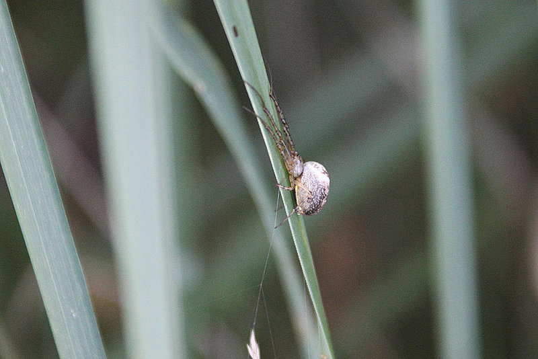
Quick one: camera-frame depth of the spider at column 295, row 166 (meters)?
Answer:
About 0.064 m
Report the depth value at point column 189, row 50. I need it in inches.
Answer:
About 2.2 in
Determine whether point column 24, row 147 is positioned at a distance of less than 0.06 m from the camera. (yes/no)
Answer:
Yes
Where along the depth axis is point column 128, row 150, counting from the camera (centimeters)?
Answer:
About 5.1 cm
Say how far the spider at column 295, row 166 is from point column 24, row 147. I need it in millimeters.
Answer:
About 27 mm
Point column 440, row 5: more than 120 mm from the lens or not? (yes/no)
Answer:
No
